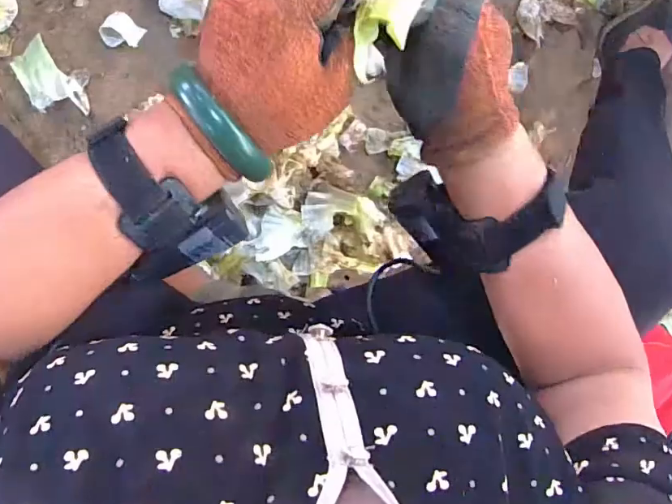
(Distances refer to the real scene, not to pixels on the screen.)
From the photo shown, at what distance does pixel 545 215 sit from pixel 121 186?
221 mm

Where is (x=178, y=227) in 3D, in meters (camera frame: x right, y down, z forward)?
(-0.077, -0.012, 0.236)

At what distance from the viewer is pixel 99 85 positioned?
48.5cm

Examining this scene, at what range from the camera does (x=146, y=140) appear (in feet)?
0.709

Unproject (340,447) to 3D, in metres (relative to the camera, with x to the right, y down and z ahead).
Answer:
(0.006, 0.075, 0.183)

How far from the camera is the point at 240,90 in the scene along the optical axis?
0.679 feet

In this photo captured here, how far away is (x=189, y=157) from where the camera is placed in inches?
8.64

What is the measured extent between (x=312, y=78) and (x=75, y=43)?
15.88 inches

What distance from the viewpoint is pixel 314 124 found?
0.231 meters

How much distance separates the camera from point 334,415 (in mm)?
196

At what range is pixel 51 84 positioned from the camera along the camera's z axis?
0.457 meters

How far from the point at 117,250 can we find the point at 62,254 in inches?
1.07

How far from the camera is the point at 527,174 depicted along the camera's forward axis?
253mm

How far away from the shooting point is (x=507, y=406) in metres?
0.221

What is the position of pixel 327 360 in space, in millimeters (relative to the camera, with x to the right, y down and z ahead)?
(-2, 49, 222)
